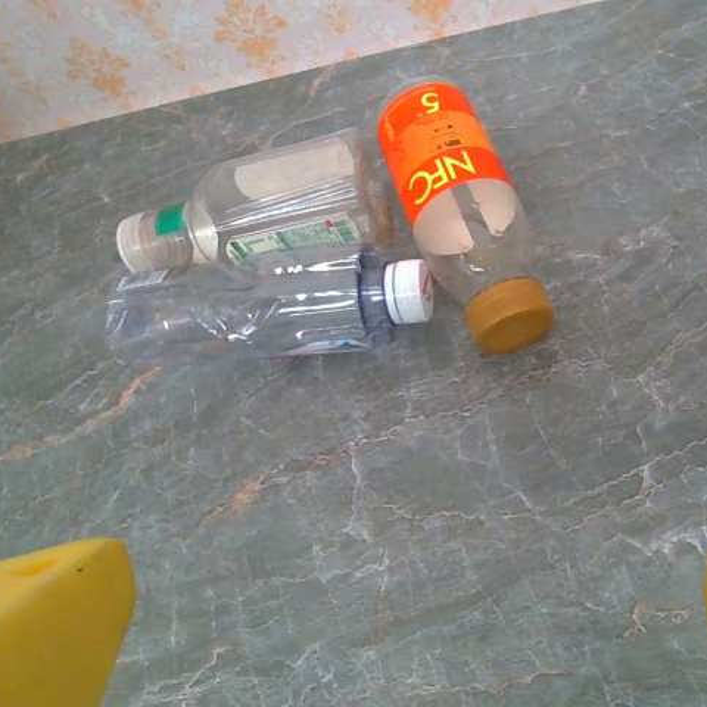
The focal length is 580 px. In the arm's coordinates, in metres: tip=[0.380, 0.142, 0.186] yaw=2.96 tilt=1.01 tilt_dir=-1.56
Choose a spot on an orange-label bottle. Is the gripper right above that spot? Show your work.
Orange-label bottle: at (448, 184)
Spot straight below the gripper: (536, 634)
Gap right in the picture ≈ -0.016 m
Gap up in the picture ≈ 0.194 m
Picture right, in the arm's axes = (cos(yaw), sin(yaw)) = (cos(2.96), sin(2.96)) = (-0.984, 0.181)
Picture up, in the arm's axes = (-sin(yaw), cos(yaw)) = (-0.181, -0.984)
Move = gap right × picture right + gap up × picture up = -0.016 × (-0.984, 0.181) + 0.194 × (-0.181, -0.984) = (-0.019, -0.194) m
New position = tip + move = (0.380, 0.142) + (-0.019, -0.194) = (0.361, -0.052) m
Distance to move = √((-0.019)² + (-0.194)²) = 0.195 m
Lined up (within 0.02 m)? 0.195 ≥ 0.02, so no
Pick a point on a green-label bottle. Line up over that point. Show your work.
Green-label bottle: at (270, 214)
Spot straight below the gripper: (536, 634)
Gap right in the picture ≈ -0.118 m
Gap up in the picture ≈ 0.206 m
Picture right, in the arm's axes = (cos(yaw), sin(yaw)) = (cos(2.96), sin(2.96)) = (-0.984, 0.181)
Picture up, in the arm's axes = (-sin(yaw), cos(yaw)) = (-0.181, -0.984)
Move = gap right × picture right + gap up × picture up = -0.118 × (-0.984, 0.181) + 0.206 × (-0.181, -0.984) = (0.079, -0.224) m
New position = tip + move = (0.380, 0.142) + (0.079, -0.224) = (0.459, -0.082) m
Distance to move = √(0.079² + (-0.224)²) = 0.238 m
Lined up to begin with (within 0.02 m)? 0.238 ≥ 0.02, so no
